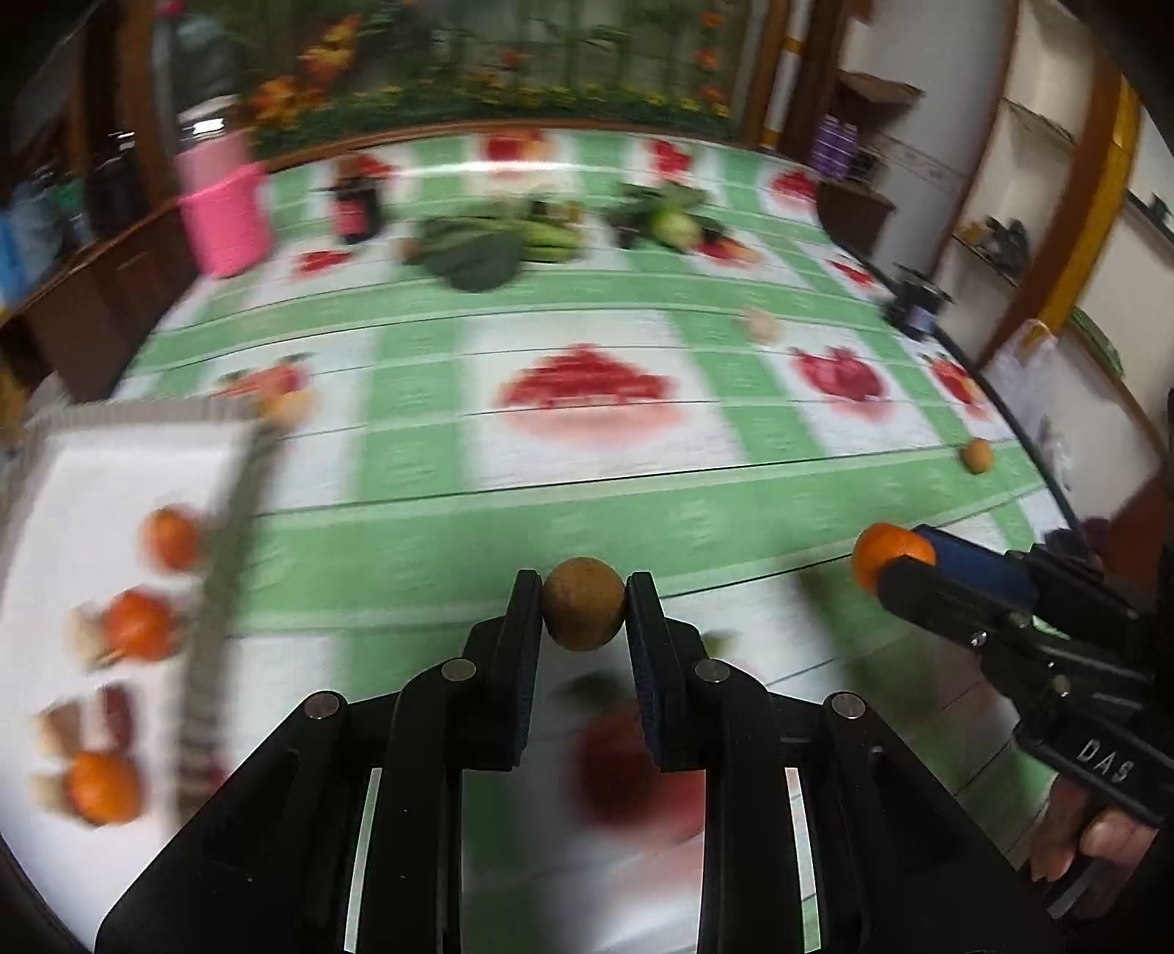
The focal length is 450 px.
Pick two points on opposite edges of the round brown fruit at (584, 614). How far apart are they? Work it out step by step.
Real size ≈ 2.6 cm
Opposite edges: (584, 557), (584, 652)
Size in the image = 652 - 557 = 95 px
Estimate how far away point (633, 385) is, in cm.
24.9
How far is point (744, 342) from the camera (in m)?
0.295
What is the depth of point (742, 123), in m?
1.038
